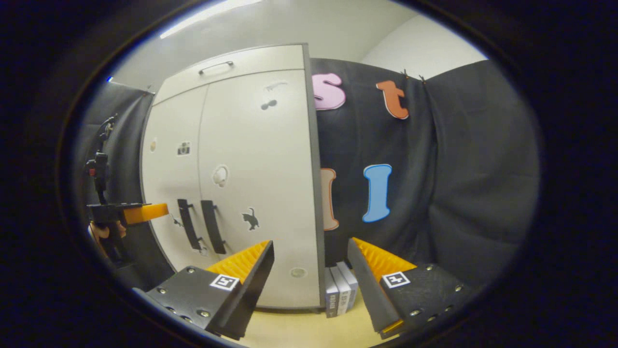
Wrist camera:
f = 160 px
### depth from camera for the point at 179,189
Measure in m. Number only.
0.276

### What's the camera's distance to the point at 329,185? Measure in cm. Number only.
64.8

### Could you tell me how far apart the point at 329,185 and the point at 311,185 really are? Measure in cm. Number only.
35.5

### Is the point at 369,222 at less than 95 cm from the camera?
yes

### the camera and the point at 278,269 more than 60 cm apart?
no

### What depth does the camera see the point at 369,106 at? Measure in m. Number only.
0.627

